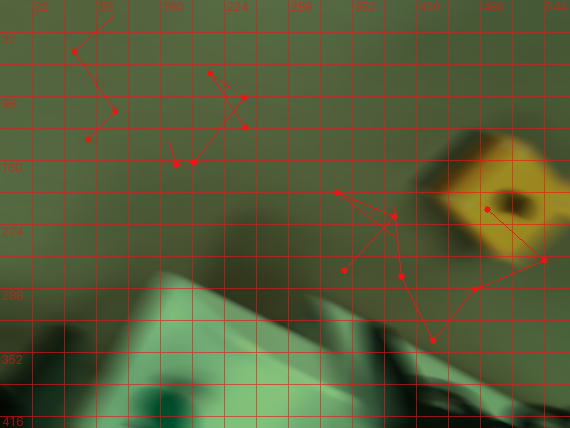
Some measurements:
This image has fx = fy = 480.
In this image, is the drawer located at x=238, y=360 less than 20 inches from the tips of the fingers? Yes
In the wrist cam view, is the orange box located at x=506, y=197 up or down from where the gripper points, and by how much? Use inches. Up by 0.2 inches
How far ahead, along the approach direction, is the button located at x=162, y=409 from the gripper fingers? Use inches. 6.4 inches
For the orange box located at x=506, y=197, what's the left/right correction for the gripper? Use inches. Right by 8.3 inches
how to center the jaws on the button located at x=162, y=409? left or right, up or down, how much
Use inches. Left by 2.1 inches and down by 5.5 inches
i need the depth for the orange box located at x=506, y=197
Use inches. 14.6 inches
